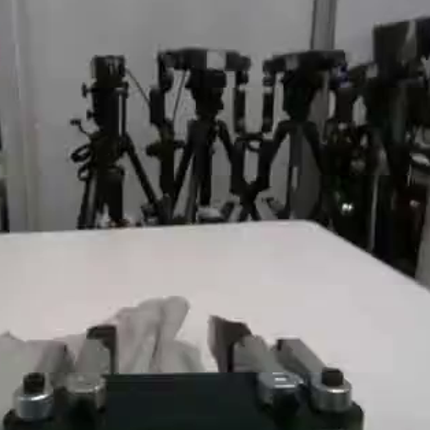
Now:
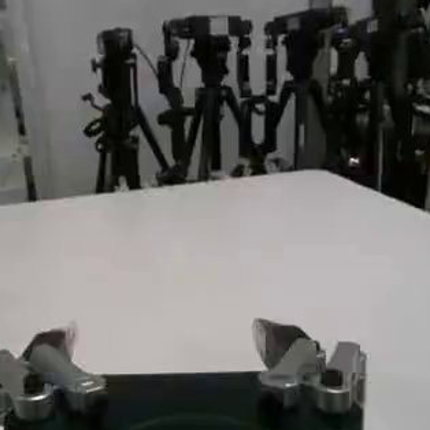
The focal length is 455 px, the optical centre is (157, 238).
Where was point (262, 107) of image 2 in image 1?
[256, 145]
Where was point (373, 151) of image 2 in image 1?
[367, 198]
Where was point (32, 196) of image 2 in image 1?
[5, 221]
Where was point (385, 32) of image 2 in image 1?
[385, 79]
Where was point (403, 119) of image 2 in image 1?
[399, 168]
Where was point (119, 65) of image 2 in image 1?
[109, 92]
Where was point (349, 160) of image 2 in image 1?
[342, 207]
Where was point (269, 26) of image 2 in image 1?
[267, 64]
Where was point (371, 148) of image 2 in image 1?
[366, 195]
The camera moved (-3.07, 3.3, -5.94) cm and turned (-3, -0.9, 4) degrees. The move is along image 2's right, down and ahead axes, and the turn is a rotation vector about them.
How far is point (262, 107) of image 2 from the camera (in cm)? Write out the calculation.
Same point in image 1: (256, 145)
Lens distortion: small
Without the rotation = (256, 145) rotated by (3, 0.9, -4) degrees = (257, 112)
Disparity in x = 257 - 262 = -5 px, too small to triangulate
Depth ≈ 141.7 cm
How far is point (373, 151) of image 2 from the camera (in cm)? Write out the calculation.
Same point in image 1: (367, 198)
Lens distortion: small
Without the rotation = (367, 198) rotated by (3, 0.9, -4) degrees = (373, 158)
Disparity in y = 158 - 151 = 7 px, too small to triangulate
Depth ≈ 134.1 cm
